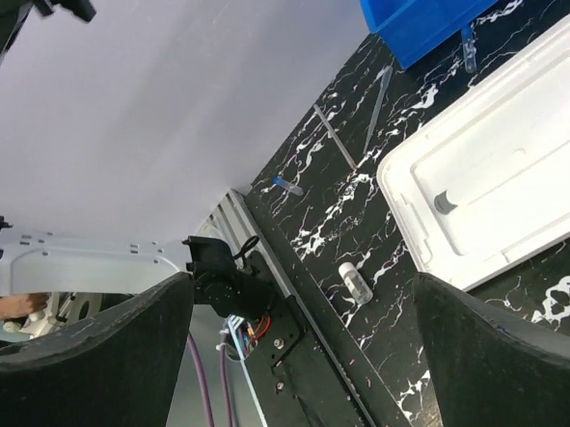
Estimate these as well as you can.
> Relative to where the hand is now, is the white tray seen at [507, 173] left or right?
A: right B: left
A
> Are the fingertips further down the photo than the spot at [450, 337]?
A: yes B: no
B
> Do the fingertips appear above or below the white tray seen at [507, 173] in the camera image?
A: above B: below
B
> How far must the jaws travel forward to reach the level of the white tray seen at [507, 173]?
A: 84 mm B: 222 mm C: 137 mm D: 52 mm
B
